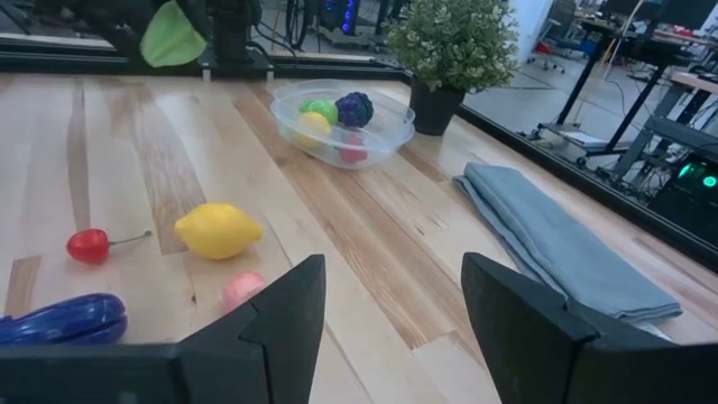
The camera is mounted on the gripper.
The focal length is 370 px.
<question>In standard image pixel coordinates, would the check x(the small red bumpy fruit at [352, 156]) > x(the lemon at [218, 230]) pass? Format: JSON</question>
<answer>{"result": "yes"}</answer>
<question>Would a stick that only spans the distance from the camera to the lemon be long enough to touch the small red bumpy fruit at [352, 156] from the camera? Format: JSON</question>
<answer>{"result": "no"}</answer>
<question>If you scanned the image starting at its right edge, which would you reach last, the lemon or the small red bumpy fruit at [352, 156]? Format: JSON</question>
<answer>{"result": "the lemon"}</answer>
